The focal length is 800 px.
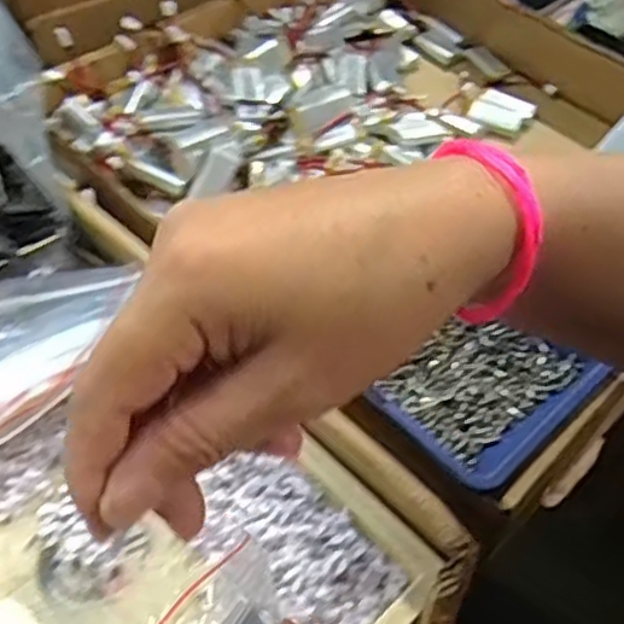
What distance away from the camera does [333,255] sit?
189mm

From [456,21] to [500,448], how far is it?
0.388 metres

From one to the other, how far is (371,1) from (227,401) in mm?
511

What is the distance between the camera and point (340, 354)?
0.633 feet

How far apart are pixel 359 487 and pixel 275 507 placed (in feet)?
0.124

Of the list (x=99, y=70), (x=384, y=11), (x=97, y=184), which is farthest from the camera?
(x=384, y=11)

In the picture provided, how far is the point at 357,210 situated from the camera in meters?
0.197

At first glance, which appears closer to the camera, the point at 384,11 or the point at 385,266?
the point at 385,266

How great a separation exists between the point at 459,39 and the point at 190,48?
0.743 feet

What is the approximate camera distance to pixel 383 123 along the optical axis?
523 mm

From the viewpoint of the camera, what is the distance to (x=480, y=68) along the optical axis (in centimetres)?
60.9

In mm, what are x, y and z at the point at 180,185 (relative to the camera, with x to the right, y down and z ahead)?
(-78, -75, 471)

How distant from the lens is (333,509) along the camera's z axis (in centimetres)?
35.8

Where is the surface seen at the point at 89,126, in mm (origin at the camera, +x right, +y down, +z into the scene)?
(-125, -105, 445)

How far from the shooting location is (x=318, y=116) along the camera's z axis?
1.722 ft

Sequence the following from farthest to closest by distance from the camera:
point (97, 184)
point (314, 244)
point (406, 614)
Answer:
point (97, 184), point (406, 614), point (314, 244)

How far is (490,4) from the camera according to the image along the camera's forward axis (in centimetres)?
59.4

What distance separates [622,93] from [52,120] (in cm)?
38.4

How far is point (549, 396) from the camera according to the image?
38.9 cm

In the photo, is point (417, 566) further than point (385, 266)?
Yes

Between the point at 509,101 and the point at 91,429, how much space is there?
45.8cm

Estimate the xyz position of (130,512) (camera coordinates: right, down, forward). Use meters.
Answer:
(-0.045, 0.050, 0.198)
